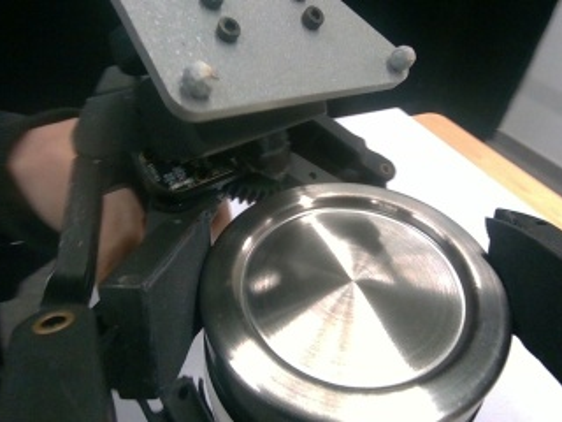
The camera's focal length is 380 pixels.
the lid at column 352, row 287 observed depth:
79mm
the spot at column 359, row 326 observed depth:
73mm
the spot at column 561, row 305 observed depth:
68mm
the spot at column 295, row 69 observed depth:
80mm
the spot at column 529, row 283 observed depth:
76mm
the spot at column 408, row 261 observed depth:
83mm
